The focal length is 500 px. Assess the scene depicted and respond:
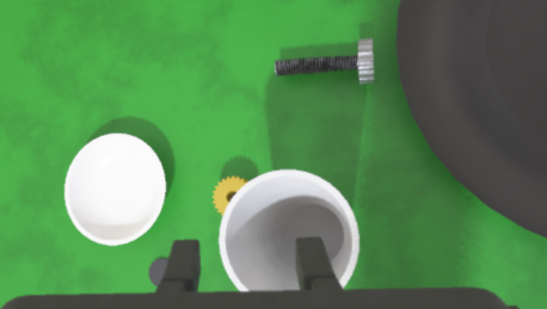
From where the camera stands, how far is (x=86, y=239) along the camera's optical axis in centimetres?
37.1

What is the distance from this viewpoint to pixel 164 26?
0.382 meters

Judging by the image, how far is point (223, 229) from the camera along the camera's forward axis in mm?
240

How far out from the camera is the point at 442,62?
32.5 centimetres

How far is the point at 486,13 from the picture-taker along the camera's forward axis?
33.2 centimetres

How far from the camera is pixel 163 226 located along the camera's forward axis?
361mm

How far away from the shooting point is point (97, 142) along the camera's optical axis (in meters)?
0.359

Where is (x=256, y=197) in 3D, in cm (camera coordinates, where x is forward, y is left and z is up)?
(25.8, 1.0, -2.2)

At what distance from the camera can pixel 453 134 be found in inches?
12.34
